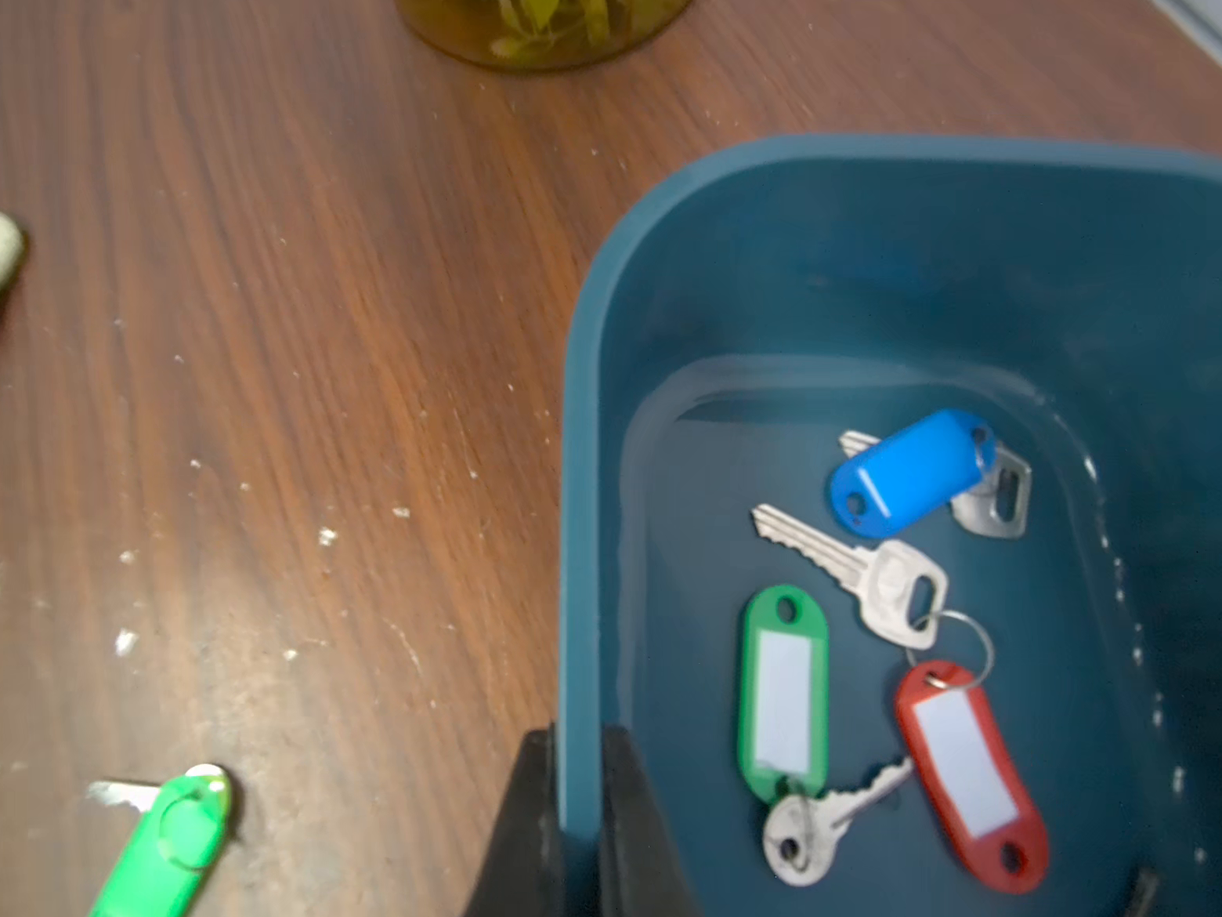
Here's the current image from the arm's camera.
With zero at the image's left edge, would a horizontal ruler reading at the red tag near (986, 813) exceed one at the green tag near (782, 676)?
yes

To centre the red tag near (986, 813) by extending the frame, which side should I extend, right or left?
right

